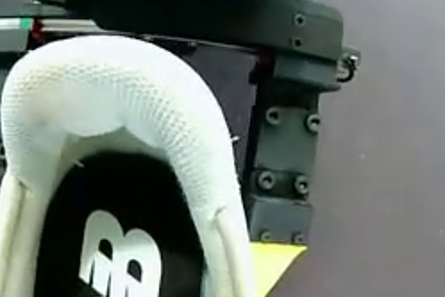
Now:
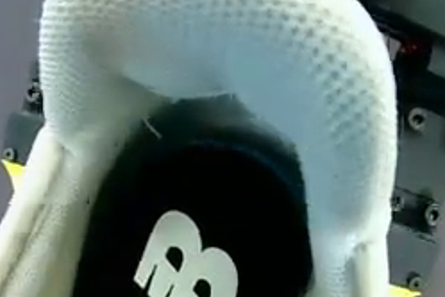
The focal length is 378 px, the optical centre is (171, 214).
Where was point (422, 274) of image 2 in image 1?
[304, 232]
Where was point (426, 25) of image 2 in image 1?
[267, 43]
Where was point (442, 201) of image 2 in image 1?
[309, 172]
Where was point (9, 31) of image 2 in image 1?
out of view
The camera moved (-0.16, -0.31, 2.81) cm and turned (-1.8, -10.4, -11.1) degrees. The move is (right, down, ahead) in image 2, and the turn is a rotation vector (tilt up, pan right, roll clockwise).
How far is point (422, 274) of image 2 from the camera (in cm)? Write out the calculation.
Match in image 1: (304, 232)
Lens distortion: too large to triangulate
Estimated depth ≈ 7.6 cm
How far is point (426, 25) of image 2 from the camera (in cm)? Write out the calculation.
Match in image 1: (267, 43)
Lens distortion: too large to triangulate
Estimated depth ≈ 6.0 cm
